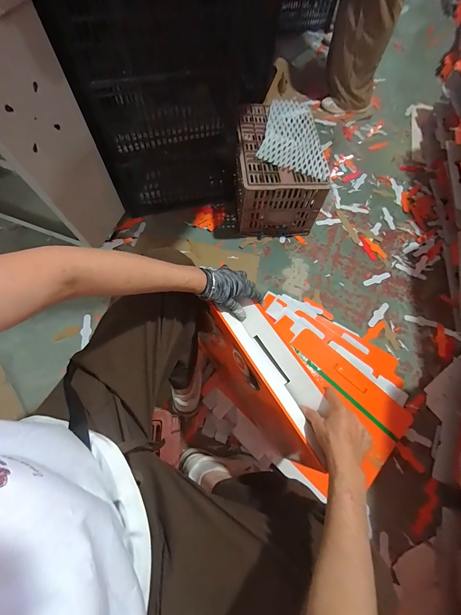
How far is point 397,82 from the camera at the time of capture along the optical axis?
1433mm

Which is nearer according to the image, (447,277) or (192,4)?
(192,4)

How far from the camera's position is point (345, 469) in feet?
1.152

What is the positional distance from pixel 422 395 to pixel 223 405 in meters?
0.640

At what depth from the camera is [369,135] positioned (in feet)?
4.234

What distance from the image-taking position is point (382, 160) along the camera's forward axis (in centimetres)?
122.7

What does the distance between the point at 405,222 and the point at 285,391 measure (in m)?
1.012

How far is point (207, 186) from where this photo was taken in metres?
1.046

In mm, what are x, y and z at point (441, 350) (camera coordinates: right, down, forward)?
(721, 147, 891)

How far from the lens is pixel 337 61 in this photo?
1.201 m

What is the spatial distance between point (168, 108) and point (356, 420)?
41.60 inches

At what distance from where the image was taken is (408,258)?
3.371ft

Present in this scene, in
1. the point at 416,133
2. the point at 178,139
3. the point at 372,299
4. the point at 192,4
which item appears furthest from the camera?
the point at 416,133

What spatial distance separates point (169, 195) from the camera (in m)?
1.028

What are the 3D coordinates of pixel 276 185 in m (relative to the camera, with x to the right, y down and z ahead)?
(0.150, -0.396, 0.845)

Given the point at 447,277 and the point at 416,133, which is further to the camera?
the point at 416,133

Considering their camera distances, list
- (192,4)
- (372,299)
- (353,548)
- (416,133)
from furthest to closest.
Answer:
(416,133) → (372,299) → (192,4) → (353,548)

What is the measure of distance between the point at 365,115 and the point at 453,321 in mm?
1121

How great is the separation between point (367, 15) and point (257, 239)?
3.143ft

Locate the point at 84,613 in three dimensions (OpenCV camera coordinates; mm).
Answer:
(-98, 205, 175)

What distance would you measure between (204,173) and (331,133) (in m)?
0.740

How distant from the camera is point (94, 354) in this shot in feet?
1.524

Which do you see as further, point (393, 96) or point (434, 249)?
point (393, 96)
